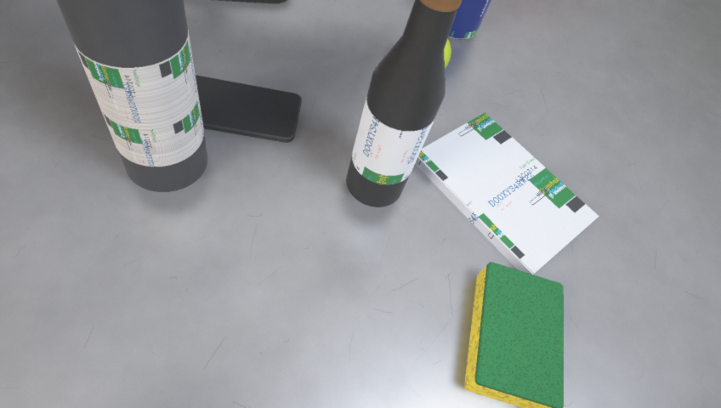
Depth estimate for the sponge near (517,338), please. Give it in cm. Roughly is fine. 39 cm
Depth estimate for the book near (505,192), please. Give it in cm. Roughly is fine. 49 cm
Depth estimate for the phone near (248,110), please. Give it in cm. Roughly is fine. 50 cm
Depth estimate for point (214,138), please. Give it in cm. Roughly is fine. 48 cm
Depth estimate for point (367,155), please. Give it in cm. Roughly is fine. 41 cm
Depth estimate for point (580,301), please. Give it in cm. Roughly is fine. 45 cm
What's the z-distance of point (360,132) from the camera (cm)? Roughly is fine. 41 cm
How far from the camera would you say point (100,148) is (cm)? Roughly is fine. 45 cm
